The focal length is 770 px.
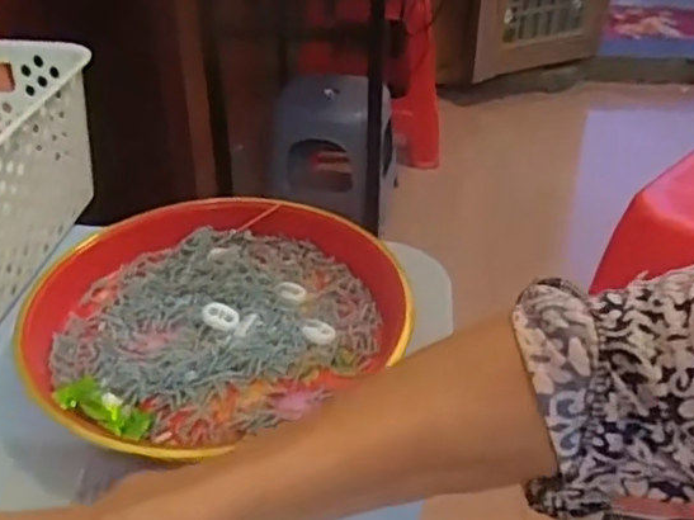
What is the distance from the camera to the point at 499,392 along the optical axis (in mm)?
306

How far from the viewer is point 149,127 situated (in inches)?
75.26

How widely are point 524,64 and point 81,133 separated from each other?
7.819 ft

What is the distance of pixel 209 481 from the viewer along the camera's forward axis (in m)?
0.264

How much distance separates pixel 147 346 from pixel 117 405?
2.42 inches

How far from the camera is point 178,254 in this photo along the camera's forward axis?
51.7cm

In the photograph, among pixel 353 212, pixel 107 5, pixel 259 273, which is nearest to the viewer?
pixel 259 273

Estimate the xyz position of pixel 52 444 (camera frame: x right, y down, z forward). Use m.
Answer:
(-0.154, 0.096, 0.397)

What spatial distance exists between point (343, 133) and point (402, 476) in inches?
64.69

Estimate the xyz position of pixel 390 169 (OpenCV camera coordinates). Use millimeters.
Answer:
(120, -254, 2156)

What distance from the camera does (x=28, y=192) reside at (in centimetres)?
49.0

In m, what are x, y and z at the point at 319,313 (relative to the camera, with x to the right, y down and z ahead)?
(-0.017, 0.033, 0.467)

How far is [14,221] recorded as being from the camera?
0.474 m

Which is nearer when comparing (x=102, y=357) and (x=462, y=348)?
(x=462, y=348)

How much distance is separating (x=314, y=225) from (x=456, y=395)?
240 millimetres

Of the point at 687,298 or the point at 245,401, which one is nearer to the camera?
the point at 687,298

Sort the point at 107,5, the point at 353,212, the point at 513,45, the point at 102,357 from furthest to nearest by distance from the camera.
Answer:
the point at 513,45 → the point at 353,212 → the point at 107,5 → the point at 102,357

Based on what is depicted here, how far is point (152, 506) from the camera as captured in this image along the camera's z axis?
25.6 cm

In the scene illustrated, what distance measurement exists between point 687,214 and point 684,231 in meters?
0.025

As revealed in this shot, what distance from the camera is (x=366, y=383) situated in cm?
30.5

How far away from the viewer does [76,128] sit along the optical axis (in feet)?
1.820

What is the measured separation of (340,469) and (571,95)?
2695mm

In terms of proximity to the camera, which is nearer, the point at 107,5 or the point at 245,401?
the point at 245,401
